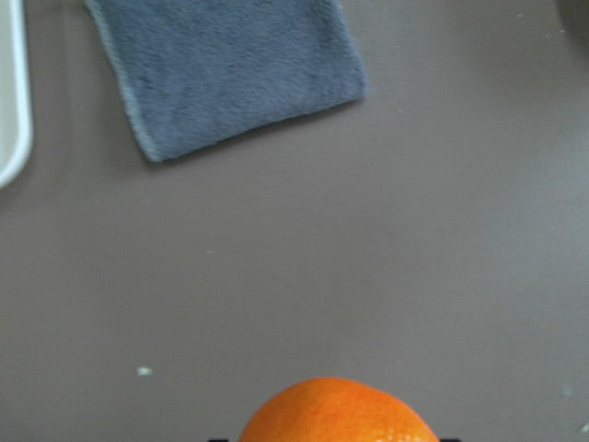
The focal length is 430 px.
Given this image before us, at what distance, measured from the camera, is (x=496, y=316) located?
221 mm

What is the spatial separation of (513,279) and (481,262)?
0.060 feet

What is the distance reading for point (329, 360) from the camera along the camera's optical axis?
8.63 inches

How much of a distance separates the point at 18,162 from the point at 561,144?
0.950 ft

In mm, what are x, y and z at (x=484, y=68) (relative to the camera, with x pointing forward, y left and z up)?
(233, -103, 83)

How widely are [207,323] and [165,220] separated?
0.058 meters

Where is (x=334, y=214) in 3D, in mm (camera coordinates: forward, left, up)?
(226, -21, 3)

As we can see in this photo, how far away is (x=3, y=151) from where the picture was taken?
8.88 inches

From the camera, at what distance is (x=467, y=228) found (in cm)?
22.5

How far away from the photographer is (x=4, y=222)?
22.4 centimetres

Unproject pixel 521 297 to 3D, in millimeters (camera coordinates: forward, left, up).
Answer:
(222, -118, -41)

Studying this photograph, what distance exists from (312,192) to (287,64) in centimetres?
6.7

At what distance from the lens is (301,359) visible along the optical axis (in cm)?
21.9

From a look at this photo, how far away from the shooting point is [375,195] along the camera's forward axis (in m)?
0.227

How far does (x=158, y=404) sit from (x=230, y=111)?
0.154 meters

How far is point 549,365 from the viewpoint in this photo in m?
0.218

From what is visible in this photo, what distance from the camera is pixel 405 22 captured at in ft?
0.769

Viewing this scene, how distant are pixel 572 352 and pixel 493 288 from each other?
2.02 inches
